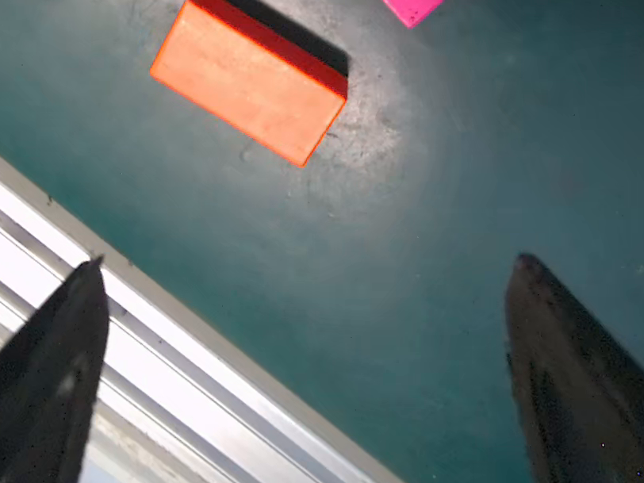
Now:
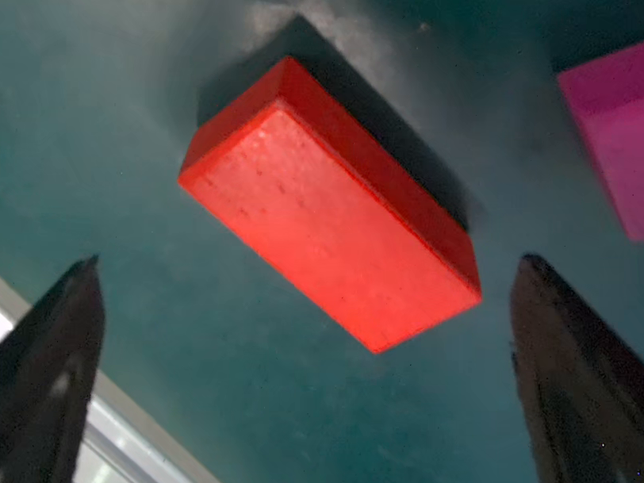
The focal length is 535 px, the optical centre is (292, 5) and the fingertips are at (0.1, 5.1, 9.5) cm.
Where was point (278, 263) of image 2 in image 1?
[218, 111]
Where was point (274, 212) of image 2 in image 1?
[208, 77]
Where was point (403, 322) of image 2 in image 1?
[309, 136]
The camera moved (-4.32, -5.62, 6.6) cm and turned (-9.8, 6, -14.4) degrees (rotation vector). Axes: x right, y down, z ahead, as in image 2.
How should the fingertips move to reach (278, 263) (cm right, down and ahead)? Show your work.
Match in image 1: (218, 111)
Lens distortion: small
Corrected for the turn = (218, 111) rotated by (9.8, -6, 14.4) degrees = (149, -8)
Shift in y = -8 − 263 = -271 px
Pixels from centre = -8 − 5 = -13 px
Depth = (focal length × move down − pixels from centre × move ahead) / shift = (535 × (-5.62) − (-13) × 6.6) / (-271) = (-3006.7 − (-85.8)) / (-271) = -2920.9 / (-271) = 10.8 cm
Right of the camera ≈ -0.3 cm
Down from the camera ≈ 4.9 cm
Offset = (right, down, depth) − fingertips = (-0.3, 4.9, 10.8) − (0.1, 5.1, 9.5) = (-0.4, -0.2, 1.3) cm
Between the fingers? maybe
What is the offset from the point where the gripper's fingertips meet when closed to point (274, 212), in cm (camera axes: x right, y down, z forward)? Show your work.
Match in image 1: (208, 77)
Lens distortion: small
Corrected for the turn = (208, 77) rotated by (9.8, -6, 14.4) degrees = (146, -44)
Shift in y = -44 − 212 = -256 px
Pixels from centre = -44 − 5 = -49 px
Depth = (focal length × move down − pixels from centre × move ahead) / shift = (535 × (-5.62) − (-49) × 6.6) / (-256) = (-3006.7 − (-323.4)) / (-256) = -2683.3 / (-256) = 10.5 cm
Right of the camera ≈ -0.4 cm
Down from the camera ≈ 3.8 cm
Offset = (right, down, depth) − fingertips = (-0.4, 3.8, 10.5) − (0.1, 5.1, 9.5) = (-0.5, -1.3, 1.0) cm
Between the fingers? maybe
